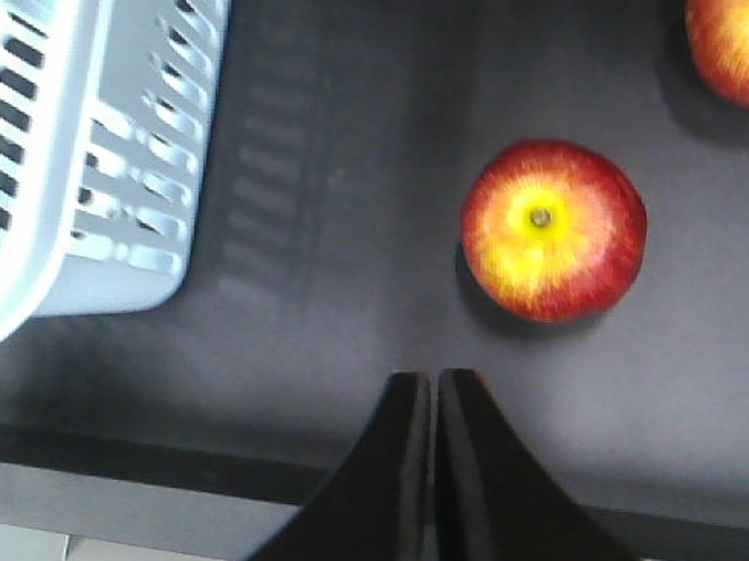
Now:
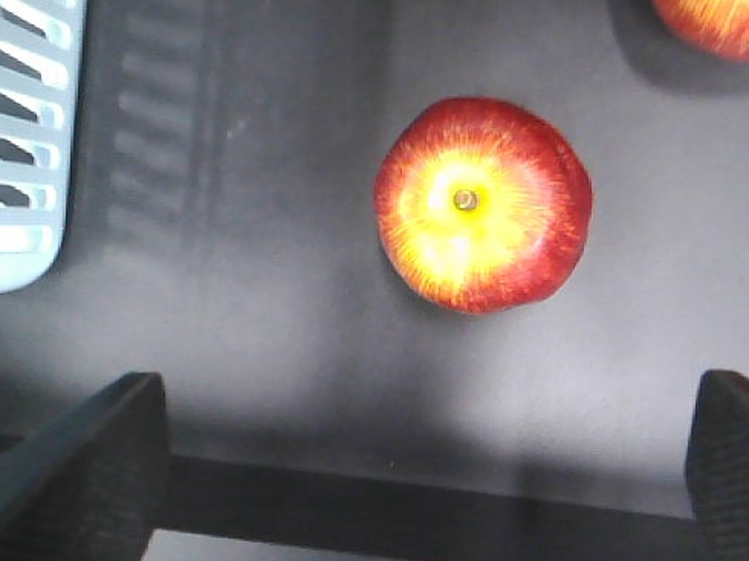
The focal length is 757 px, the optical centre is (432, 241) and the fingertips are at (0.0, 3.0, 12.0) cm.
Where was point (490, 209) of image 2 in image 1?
[560, 225]
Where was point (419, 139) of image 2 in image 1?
[501, 169]
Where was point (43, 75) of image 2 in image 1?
[186, 128]
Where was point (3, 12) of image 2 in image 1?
[163, 76]
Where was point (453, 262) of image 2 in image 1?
[528, 269]
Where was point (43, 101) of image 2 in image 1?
[184, 149]
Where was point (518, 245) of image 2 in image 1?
[585, 254]
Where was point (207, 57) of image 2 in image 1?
[314, 119]
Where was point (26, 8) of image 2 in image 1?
[180, 74]
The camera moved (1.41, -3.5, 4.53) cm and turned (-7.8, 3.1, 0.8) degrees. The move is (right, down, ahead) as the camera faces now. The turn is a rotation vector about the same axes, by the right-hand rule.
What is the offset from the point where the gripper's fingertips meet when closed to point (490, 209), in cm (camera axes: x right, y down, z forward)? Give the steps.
In image 1: (560, 225)
Lens distortion: small
Without the rotation = (560, 225) rotated by (7.8, -3.1, -0.8) degrees = (519, 120)
Shift in y = 120 - 209 = -89 px
Pixels from centre = 120 - 241 = -121 px
Depth = (focal length * move down - pixels from centre * move ahead) / shift = (757 * (-3.5) - (-121) * 4.53) / (-89) = (-2649.5 - (-548.13)) / (-89) = -2101.37 / (-89) = 23.6 cm
Right of the camera = (x - centre x) * depth / focal length = (490 - 432) * 23.6 / 757 = 1.8 cm
Down from the camera = (y - centre y) * depth / focal length = (209 - 241) * 23.6 / 757 = -1.0 cm
From the fingertips = (right, down, depth) - fingertips = (1.8, -1.0, 23.6) - (0.0, 3.0, 12.0) = (1.8, -4.0, 11.6) cm
Between the fingers? no
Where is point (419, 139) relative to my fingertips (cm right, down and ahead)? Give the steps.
In image 1: (501, 169)
Lens distortion: small
Without the rotation = (501, 169) rotated by (7.8, -3.1, -0.8) degrees = (459, 63)
Shift in y = 63 - 139 = -76 px
Pixels from centre = 63 - 241 = -178 px
Depth = (focal length * move down - pixels from centre * move ahead) / shift = (757 * (-3.5) - (-178) * 4.53) / (-76) = (-2649.5 - (-806.34)) / (-76) = -1843.16 / (-76) = 24.3 cm
Right of the camera = (x - centre x) * depth / focal length = (419 - 432) * 24.3 / 757 = -0.4 cm
Down from the camera = (y - centre y) * depth / focal length = (139 - 241) * 24.3 / 757 = -3.3 cm
From the fingertips = (right, down, depth) - fingertips = (-0.4, -3.3, 24.3) - (0.0, 3.0, 12.0) = (-0.4, -6.3, 12.3) cm
Between the fingers? no
